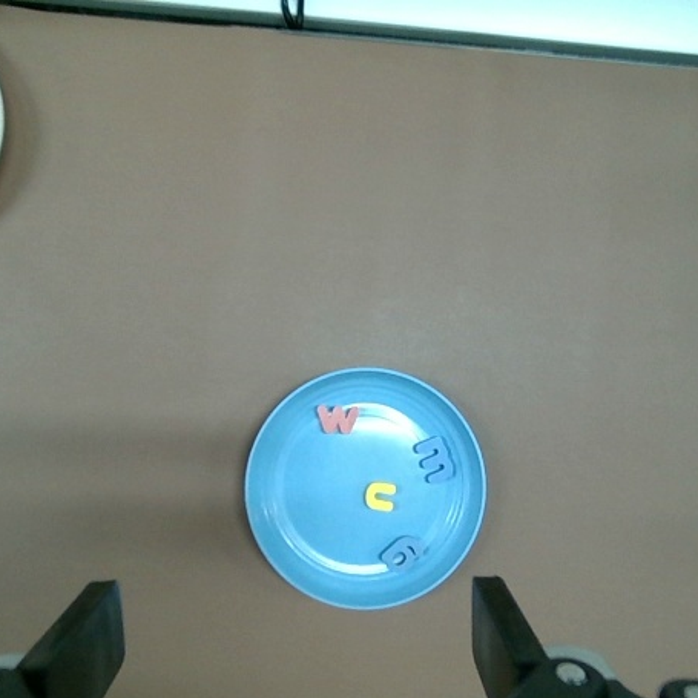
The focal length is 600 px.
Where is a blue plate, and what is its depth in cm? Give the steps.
Location: (367, 491)
Endpoints: (365, 368), (365, 608)
Apparent size = 608 - 368 = 240 px
Physical size ~ 19.4 cm
Distance from the camera = focal length * physical size / apparent size = 600 * 19.4 / 240 = 48.5 cm
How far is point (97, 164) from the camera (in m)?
0.50
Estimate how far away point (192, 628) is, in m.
0.49
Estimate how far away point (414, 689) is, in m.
0.50
